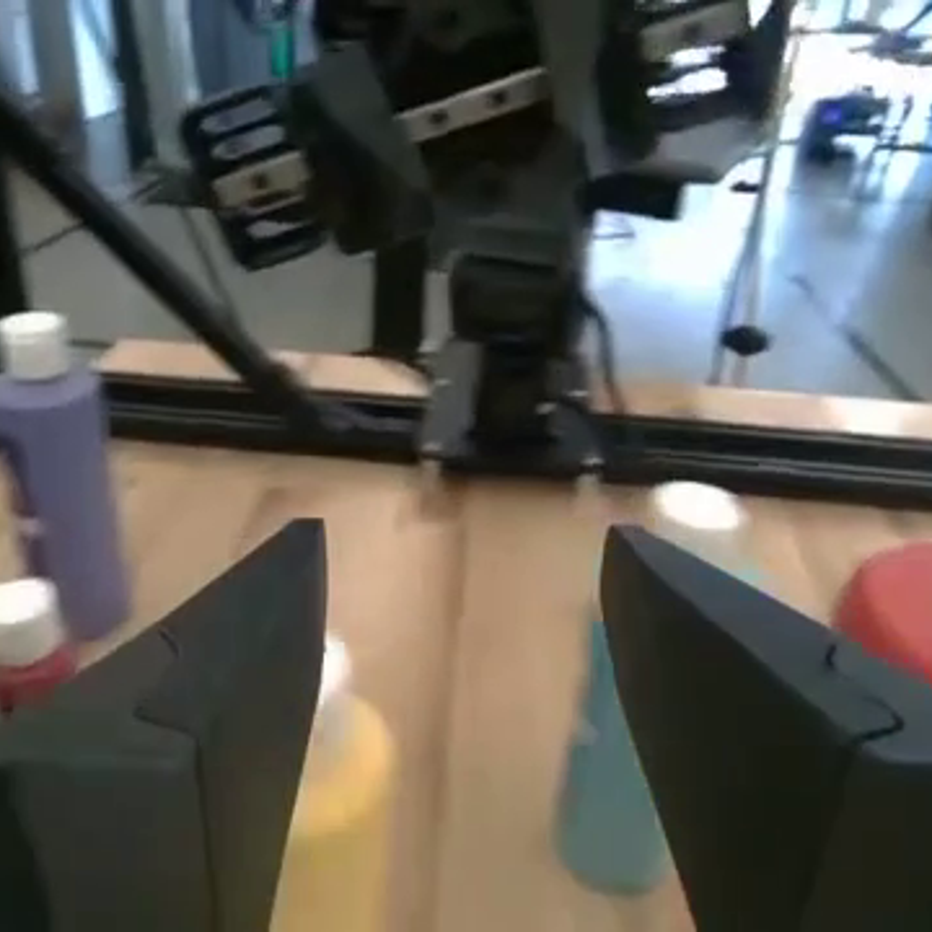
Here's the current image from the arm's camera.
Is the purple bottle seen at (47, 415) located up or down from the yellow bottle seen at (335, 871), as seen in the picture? Up.
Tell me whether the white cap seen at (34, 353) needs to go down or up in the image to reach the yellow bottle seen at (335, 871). Down.
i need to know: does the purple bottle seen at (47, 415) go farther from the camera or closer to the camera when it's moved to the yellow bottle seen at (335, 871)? Closer.
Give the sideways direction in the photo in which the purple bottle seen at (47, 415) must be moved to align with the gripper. Right.
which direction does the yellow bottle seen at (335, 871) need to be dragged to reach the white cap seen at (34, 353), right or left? Left.
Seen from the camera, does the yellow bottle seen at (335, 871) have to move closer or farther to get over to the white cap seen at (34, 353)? Farther.
